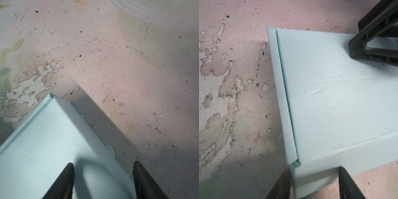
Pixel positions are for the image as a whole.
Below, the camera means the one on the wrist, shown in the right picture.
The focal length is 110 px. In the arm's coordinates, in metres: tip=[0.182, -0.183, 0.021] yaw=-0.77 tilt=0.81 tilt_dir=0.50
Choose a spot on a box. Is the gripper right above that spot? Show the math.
Box: at (348, 103)
Going straight down, the gripper lands at: (312, 173)
Offset right in the image ≈ 0.026 m
Offset up in the image ≈ 0.053 m
Image right, in the arm's axes = (cos(yaw), sin(yaw)) = (cos(-0.77), sin(-0.77)) = (0.718, -0.696)
Image up, in the arm's axes = (-sin(yaw), cos(yaw)) = (0.696, 0.718)
Move = offset right × image right + offset up × image up = 0.026 × (0.718, -0.696) + 0.053 × (0.696, 0.718) = (0.056, 0.020) m
Target = tip + move = (0.182, -0.183) + (0.056, 0.020) = (0.238, -0.163) m
Length of the move = √(0.056² + 0.020²) = 0.059 m
Lined up (within 0.02 m)? 0.059 ≥ 0.02, so no
